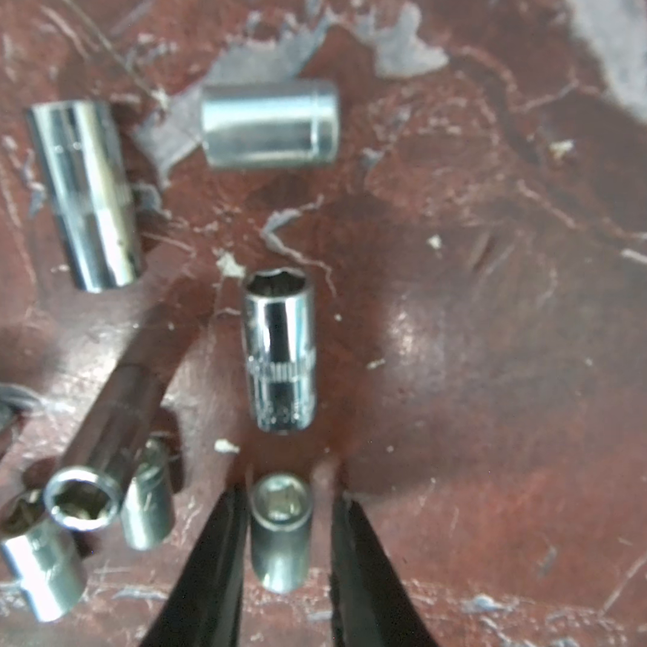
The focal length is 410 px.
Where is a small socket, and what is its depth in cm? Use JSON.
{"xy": [280, 539], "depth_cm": 8.6}
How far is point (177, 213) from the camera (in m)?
0.071
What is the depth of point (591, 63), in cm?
6.3
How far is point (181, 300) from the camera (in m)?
0.078
